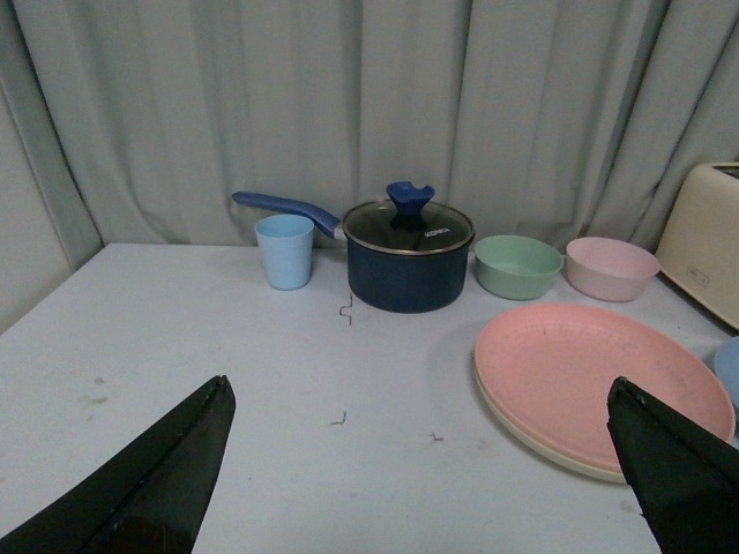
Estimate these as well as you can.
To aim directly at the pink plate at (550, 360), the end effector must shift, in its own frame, down.
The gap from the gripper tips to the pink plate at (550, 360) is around 43.8 centimeters.
